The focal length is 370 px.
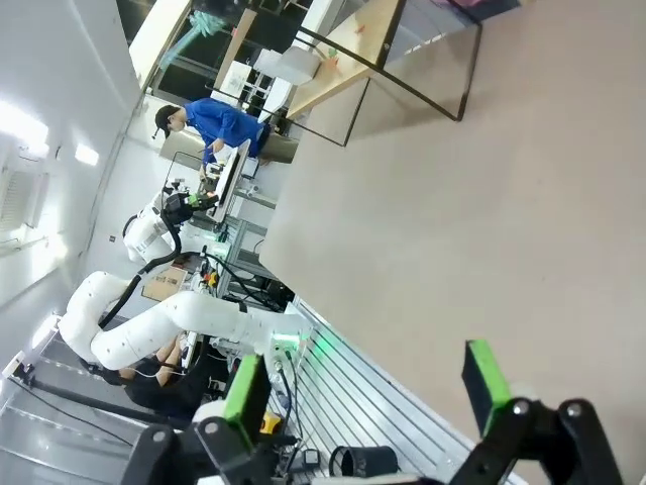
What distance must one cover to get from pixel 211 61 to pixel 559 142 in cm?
507.5

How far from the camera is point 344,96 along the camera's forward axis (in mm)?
928

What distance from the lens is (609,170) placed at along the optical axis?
0.265 meters

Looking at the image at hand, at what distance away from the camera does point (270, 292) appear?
2.632 m

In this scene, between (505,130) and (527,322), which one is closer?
(527,322)

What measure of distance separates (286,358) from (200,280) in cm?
188.2

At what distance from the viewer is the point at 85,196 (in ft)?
13.773

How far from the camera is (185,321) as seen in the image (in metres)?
0.917

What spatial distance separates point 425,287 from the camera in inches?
18.47

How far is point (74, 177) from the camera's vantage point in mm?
3561

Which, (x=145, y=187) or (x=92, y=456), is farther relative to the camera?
(x=145, y=187)

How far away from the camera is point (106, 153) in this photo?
4.368m

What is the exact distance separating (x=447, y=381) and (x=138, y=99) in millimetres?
5537

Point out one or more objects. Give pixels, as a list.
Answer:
- shelf [347,62]

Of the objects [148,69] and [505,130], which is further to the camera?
[148,69]

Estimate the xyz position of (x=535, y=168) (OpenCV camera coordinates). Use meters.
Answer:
(0.244, -0.095, 0.353)

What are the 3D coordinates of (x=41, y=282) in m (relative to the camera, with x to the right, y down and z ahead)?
(-3.330, 0.349, 3.578)

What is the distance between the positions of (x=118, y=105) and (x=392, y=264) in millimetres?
4807
